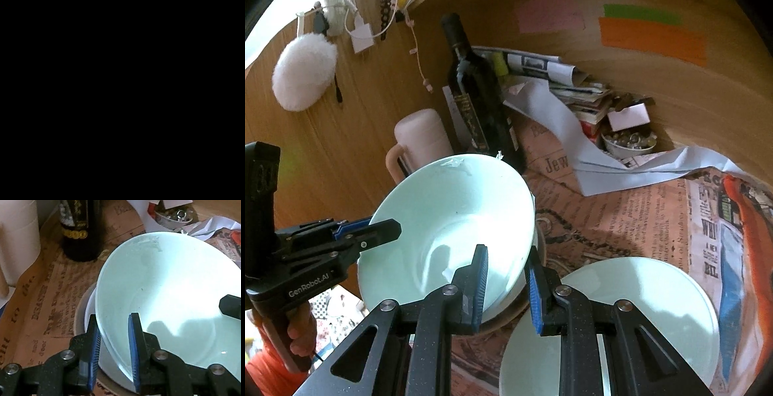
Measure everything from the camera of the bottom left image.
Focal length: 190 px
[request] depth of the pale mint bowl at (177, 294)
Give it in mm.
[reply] 172 millimeters
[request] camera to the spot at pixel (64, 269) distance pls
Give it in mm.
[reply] 303 millimeters
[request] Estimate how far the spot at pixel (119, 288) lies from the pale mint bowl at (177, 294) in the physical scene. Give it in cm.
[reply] 6.0 centimeters
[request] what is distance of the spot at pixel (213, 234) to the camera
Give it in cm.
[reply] 44.2 centimeters
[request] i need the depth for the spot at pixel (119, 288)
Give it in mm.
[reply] 152 millimeters
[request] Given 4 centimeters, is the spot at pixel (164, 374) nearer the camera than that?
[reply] No
